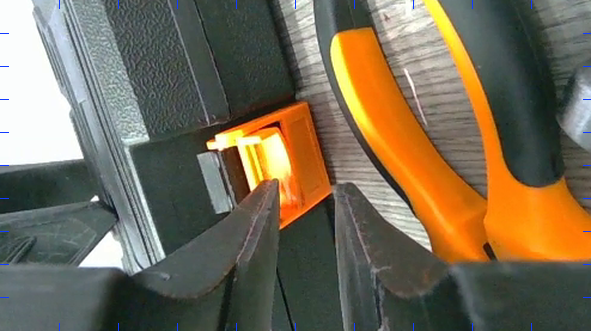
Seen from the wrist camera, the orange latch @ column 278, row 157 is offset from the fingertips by 1 cm to the left.
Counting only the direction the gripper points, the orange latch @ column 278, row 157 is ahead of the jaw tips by 1 cm.
